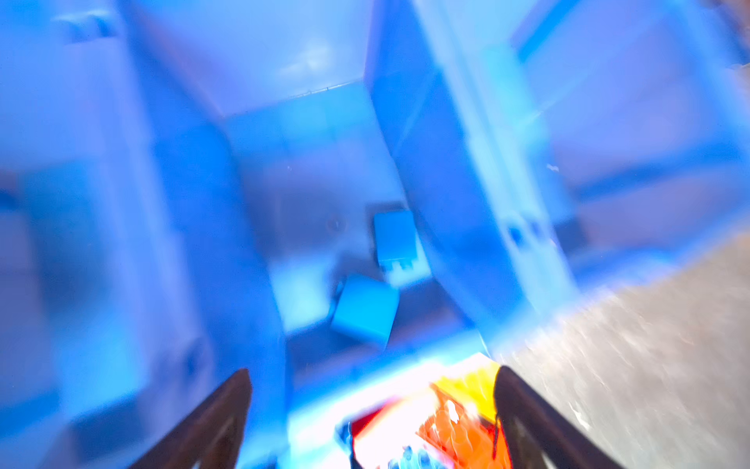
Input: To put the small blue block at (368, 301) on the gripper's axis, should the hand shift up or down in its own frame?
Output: down
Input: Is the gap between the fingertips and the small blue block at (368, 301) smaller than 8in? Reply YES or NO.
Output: YES
